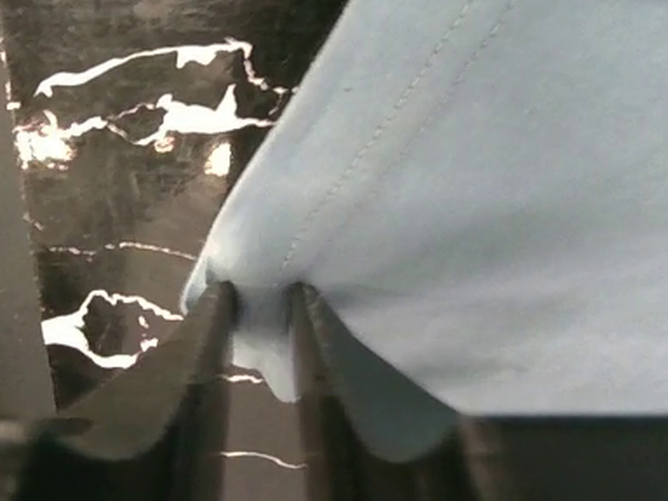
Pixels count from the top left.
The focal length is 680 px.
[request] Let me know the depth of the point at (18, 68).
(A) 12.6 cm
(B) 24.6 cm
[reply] A
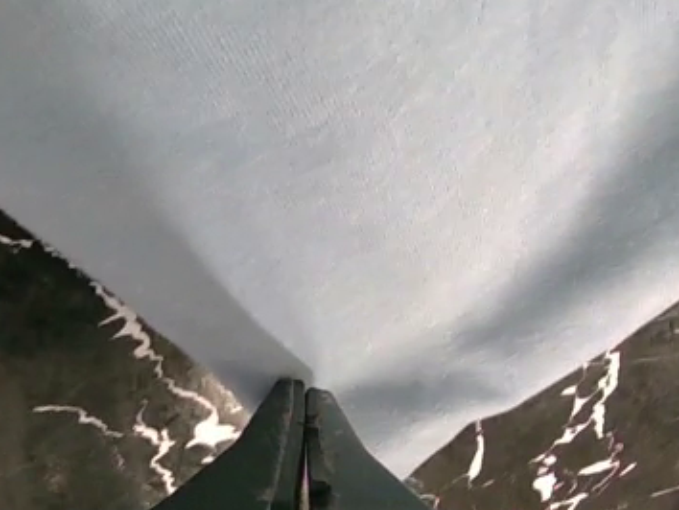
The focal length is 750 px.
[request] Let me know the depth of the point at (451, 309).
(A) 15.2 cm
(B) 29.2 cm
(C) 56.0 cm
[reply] A
